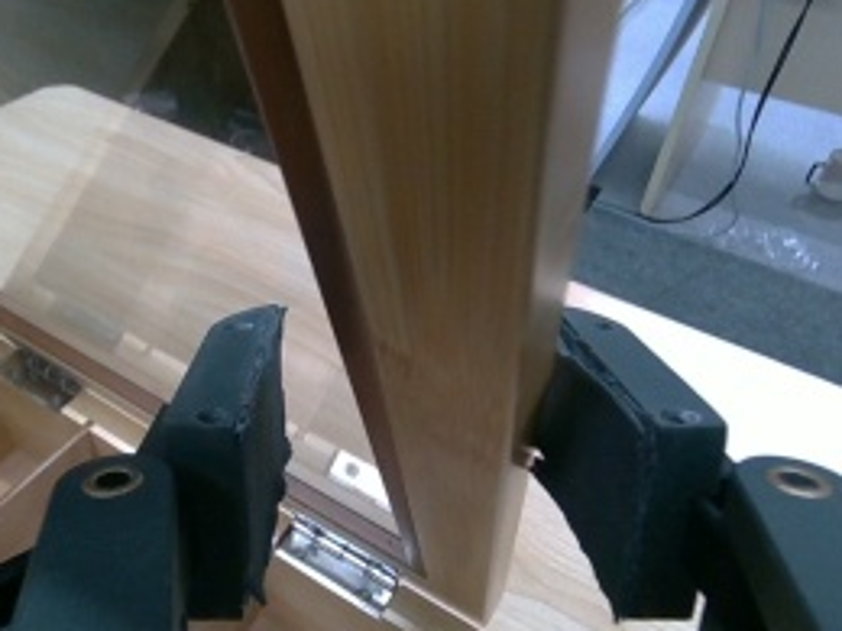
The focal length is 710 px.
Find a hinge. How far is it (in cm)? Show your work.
Pixel: (318, 551)
Edge pixels: (288, 534), (390, 597)
Span in the image = sqrt((390 - 288)^2 + (597 - 534)^2) = 120 px
Actual span ≈ 3.7 cm
Depth = focal length * actual span / span in the image = 710 * 3.7 / 120 = 21.9 cm
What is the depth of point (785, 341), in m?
1.341
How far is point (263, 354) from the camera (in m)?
0.088
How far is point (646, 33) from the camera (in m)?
2.376
